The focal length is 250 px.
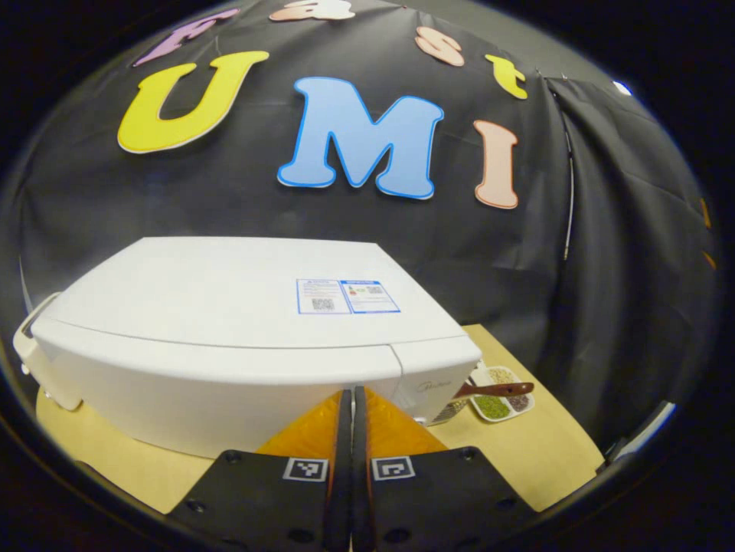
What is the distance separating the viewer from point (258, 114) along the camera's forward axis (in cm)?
35.8

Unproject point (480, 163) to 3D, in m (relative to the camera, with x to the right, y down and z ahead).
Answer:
(0.312, -0.346, 0.552)

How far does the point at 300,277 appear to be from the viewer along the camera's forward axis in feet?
0.793

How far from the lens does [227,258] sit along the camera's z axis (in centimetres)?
25.0

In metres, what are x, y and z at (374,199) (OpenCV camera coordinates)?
(0.018, -0.193, 0.523)

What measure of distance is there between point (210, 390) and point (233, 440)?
3.91 inches

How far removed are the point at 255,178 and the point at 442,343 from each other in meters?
0.474

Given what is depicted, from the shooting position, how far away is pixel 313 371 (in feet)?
0.447

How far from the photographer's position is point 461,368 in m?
0.173

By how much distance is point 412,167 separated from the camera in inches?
20.21

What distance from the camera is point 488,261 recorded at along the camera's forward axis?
2.152ft

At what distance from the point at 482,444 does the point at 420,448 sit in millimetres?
402

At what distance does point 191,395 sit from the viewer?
11.6 centimetres

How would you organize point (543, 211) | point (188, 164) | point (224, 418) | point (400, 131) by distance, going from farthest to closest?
point (543, 211), point (400, 131), point (188, 164), point (224, 418)

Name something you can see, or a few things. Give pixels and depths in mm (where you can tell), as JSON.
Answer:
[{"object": "wooden table", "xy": [535, 460]}, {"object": "white microwave", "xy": [229, 307], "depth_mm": 174}, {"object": "handle", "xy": [34, 356]}]

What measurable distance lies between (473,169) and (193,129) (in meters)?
0.673

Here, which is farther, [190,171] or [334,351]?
[190,171]

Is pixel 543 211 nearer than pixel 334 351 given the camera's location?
No
